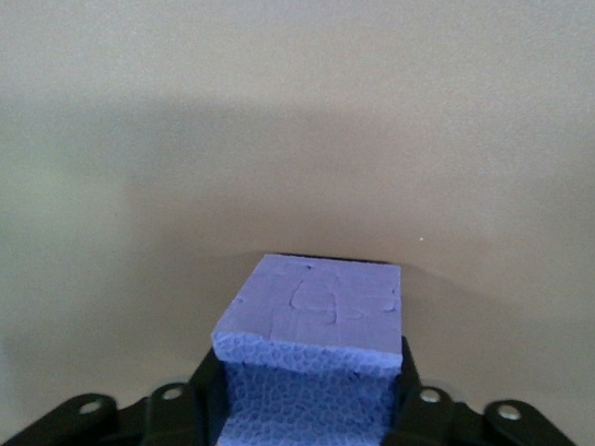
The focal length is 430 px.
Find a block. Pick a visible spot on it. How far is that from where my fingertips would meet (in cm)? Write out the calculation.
Where the fingertips would meet: pixel (312, 369), depth ~ 16.4 cm
Block: pixel (307, 338), depth ~ 13.2 cm
Forward = object depth - fingertip depth = 13.2 - 16.4 = -3.2 cm
Right of the fingertips ~ 0.1 cm
Down from the fingertips ~ -2.2 cm
Straight-line distance = sqrt(forward**2 + right**2 + down**2) = sqrt((-3.2)**2 + 0.1**2 + (-2.2)**2) = 3.9 cm
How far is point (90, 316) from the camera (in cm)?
23.2
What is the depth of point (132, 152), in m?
0.189
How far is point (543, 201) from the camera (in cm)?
17.5
